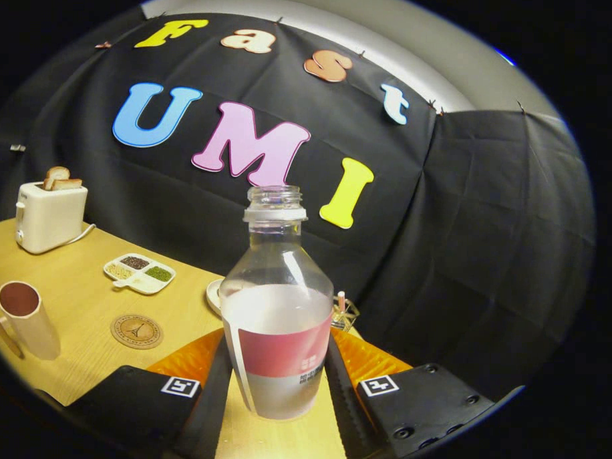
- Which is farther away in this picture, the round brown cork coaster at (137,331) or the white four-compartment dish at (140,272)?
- The white four-compartment dish
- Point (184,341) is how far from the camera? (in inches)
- 10.0 in
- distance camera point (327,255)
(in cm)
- 84.7 cm
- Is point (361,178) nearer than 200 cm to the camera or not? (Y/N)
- Y
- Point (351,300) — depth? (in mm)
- 933 mm
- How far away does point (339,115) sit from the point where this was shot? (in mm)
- 755 mm
